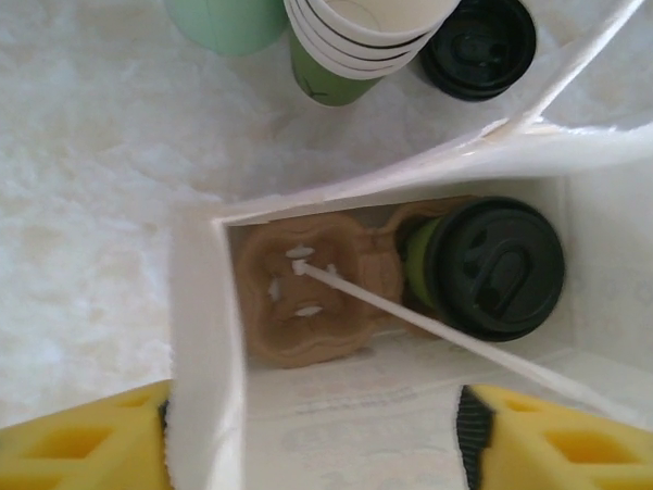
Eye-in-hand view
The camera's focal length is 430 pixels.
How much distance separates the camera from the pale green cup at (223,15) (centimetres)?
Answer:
Approx. 28.2 centimetres
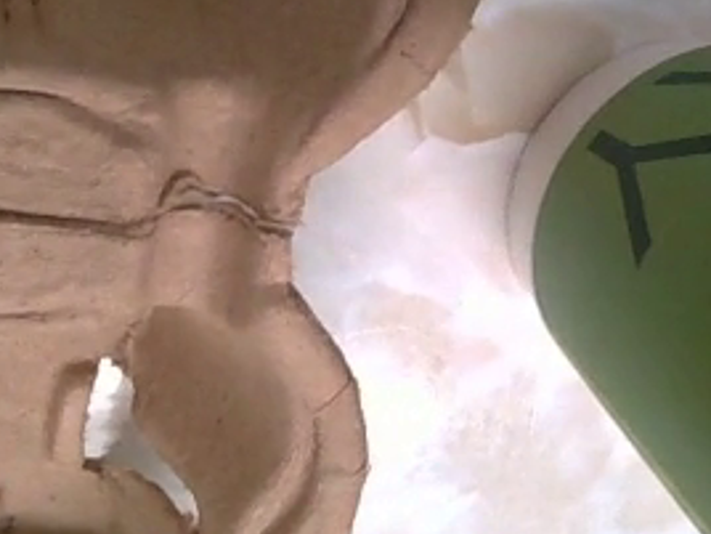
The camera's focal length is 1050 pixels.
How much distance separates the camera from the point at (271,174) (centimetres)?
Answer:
Approx. 13.0 centimetres
